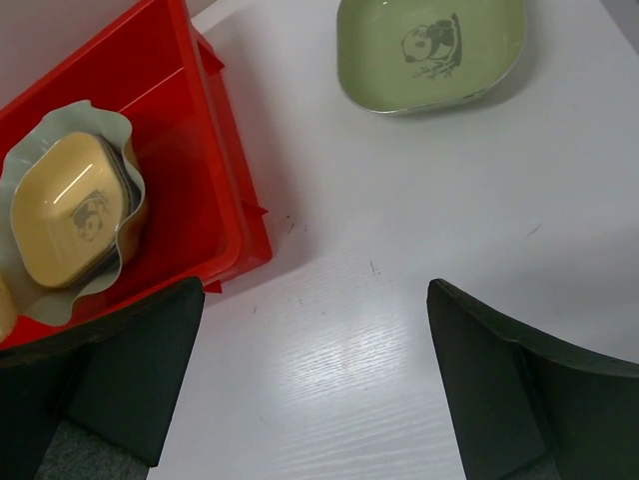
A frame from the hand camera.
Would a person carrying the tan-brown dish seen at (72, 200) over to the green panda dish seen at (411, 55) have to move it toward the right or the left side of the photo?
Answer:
Right
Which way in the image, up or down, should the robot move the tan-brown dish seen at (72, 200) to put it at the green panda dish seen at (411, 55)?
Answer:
Up
